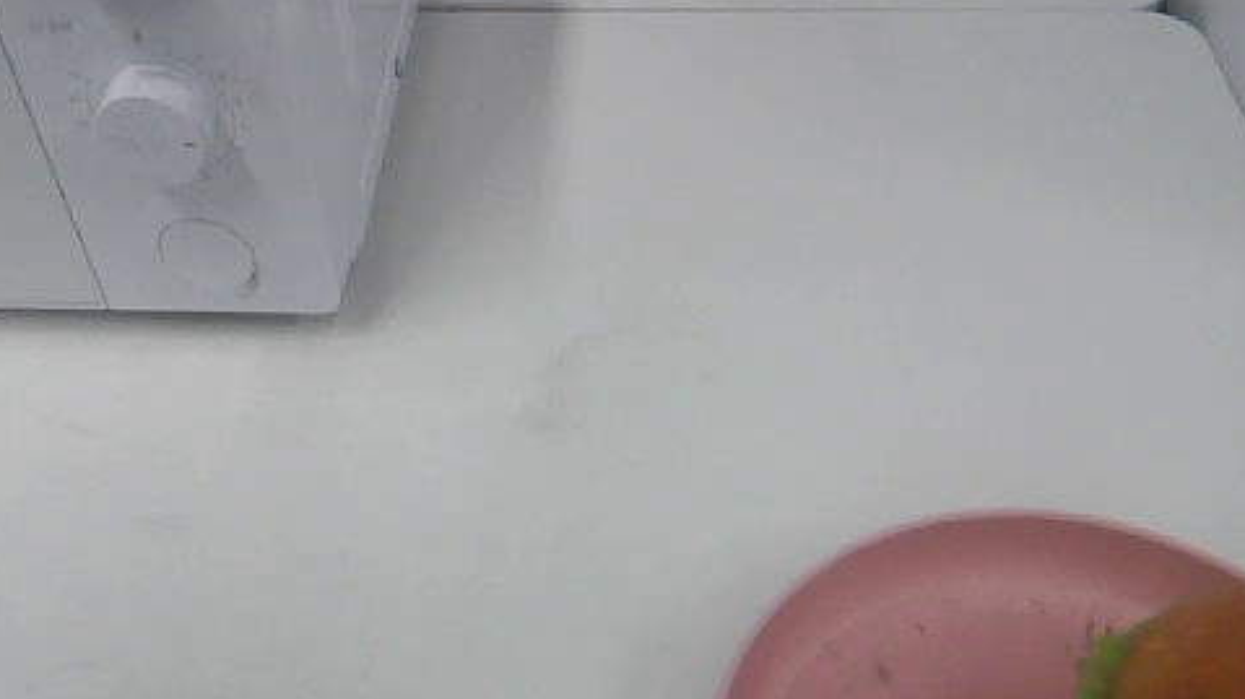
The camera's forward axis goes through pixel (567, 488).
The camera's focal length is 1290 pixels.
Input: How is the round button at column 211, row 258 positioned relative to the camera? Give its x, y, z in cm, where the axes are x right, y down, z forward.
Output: [-13.3, -8.4, 48.9]
